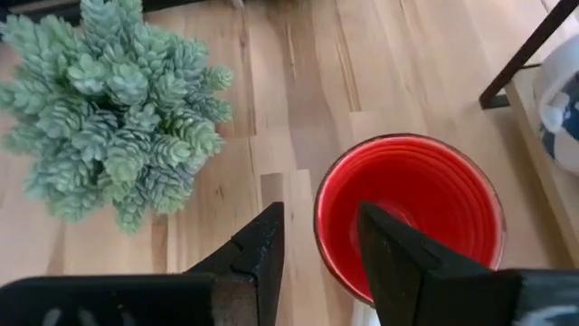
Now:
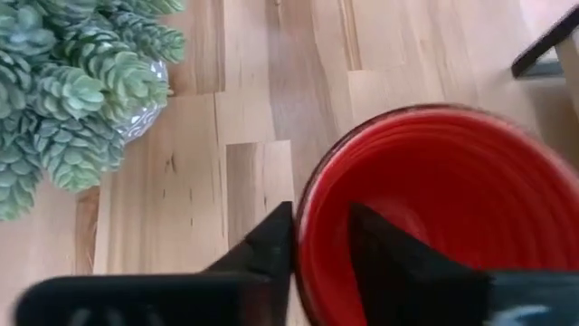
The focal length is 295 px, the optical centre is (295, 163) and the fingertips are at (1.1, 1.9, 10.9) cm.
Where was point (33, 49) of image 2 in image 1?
[150, 127]
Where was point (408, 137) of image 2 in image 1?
[387, 153]
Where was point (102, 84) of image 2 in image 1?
[188, 144]
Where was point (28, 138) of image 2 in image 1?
[141, 180]
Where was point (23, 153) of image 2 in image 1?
[139, 190]
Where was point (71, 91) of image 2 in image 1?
[173, 151]
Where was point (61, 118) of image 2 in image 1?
[164, 167]
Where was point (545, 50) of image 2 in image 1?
[499, 89]
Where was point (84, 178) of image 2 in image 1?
[175, 205]
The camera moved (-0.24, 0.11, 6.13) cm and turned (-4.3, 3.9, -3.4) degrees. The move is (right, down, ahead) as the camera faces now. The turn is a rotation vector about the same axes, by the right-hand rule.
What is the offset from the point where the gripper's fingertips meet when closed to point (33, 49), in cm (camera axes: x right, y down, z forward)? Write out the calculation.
Match in image 1: (150, 127)
Lens distortion: small
Corrected for the turn = (150, 127) rotated by (4.3, -3.9, 3.4) degrees = (125, 93)
Parallax in x = 125 - 33 = 92 px
Pixels from centre = 125 - 295 = -170 px
Depth = (focal length · move right - pixels from centre · move ahead) / parallax = (295 · (-0.24) - (-170) · 6.13) / 92 = (-70.8 - (-1042.1)) / 92 = 971.3 / 92 = 10.6 cm
Right of the camera ≈ -9.6 cm
Down from the camera ≈ -4.1 cm
From the fingertips = (right, down, depth) - fingertips = (-9.6, -4.1, 10.6) - (1.1, 1.9, 10.9) = (-10.7, -6.0, -0.3) cm
If I closed now, would that point be between the fingertips? no
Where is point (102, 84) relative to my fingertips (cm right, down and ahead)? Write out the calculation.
Match in image 1: (188, 144)
Lens distortion: small
Corrected for the turn = (188, 144) rotated by (4.3, -3.9, 3.4) degrees = (166, 114)
Parallax in x = 166 - 102 = 64 px
Pixels from centre = 166 - 295 = -129 px
Depth = (focal length · move right - pixels from centre · move ahead) / parallax = (295 · (-0.24) - (-129) · 6.13) / 64 = (-70.8 - (-790.77)) / 64 = 719.97 / 64 = 11.2 cm
Right of the camera = (x - centre x) · depth / focal length = (102 - 295) · 11.2 / 295 = -7.3 cm
Down from the camera = (y - centre y) · depth / focal length = (84 - 163) · 11.2 / 295 = -3.0 cm
From the fingertips = (right, down, depth) - fingertips = (-7.3, -3.0, 11.2) - (1.1, 1.9, 10.9) = (-8.4, -4.9, 0.3) cm
If I closed now, would that point be between the fingertips? no
